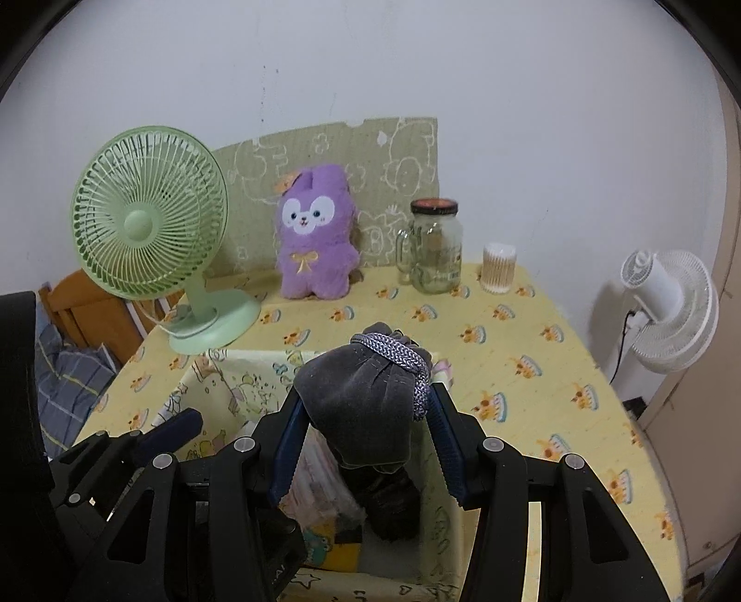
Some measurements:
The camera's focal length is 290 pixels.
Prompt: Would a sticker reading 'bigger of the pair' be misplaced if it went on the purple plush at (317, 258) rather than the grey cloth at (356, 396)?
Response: no

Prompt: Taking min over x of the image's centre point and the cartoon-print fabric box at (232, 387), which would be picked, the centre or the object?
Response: the object

